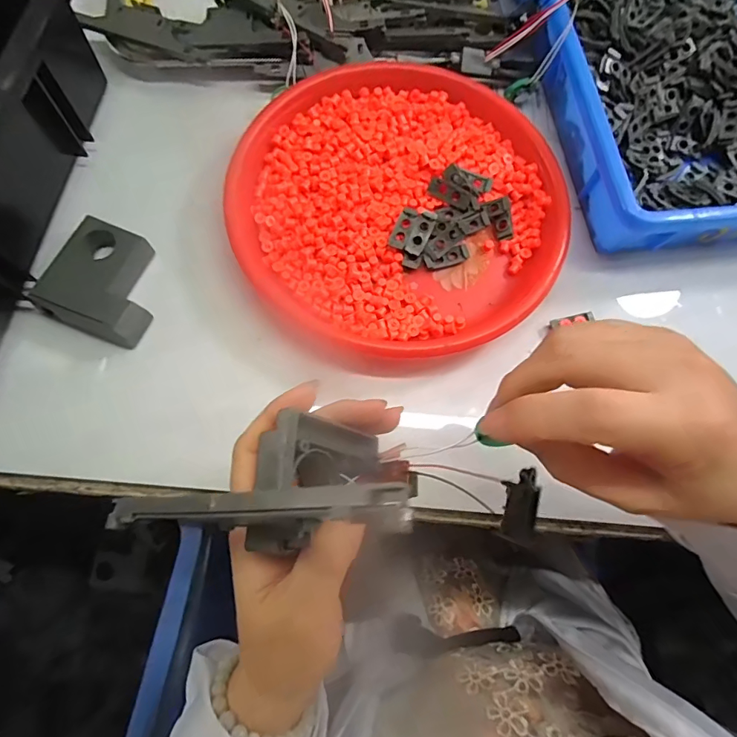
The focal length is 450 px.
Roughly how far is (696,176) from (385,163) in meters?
0.277

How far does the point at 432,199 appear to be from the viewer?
36.7 cm

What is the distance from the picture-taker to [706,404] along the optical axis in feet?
0.490

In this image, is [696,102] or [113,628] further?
[113,628]

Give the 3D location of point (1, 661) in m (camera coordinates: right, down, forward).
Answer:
(-0.472, 0.377, 0.578)

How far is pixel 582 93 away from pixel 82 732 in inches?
37.19

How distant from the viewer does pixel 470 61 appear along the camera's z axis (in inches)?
14.84

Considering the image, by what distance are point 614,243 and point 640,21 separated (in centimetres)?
22.1

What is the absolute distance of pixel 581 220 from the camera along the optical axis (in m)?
0.386

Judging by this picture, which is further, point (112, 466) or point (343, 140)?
point (343, 140)

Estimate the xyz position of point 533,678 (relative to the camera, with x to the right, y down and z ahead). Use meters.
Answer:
(0.104, 0.195, 0.282)

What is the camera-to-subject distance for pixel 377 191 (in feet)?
1.190

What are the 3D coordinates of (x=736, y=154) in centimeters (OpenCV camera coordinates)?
(31.8, -18.4, 38.8)

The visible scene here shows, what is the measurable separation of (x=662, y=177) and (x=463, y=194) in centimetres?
17.9

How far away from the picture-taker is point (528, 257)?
1.171 feet

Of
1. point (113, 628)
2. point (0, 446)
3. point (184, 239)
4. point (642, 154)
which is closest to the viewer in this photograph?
point (0, 446)

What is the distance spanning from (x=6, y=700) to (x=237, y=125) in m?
0.748

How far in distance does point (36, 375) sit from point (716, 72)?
0.607 meters

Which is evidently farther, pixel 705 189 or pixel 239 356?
pixel 705 189

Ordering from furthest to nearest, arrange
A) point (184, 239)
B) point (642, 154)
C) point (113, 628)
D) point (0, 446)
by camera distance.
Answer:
1. point (113, 628)
2. point (642, 154)
3. point (184, 239)
4. point (0, 446)

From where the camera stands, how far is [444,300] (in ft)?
1.143

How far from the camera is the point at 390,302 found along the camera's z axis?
34.0 centimetres

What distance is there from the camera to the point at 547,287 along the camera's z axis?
0.331 meters
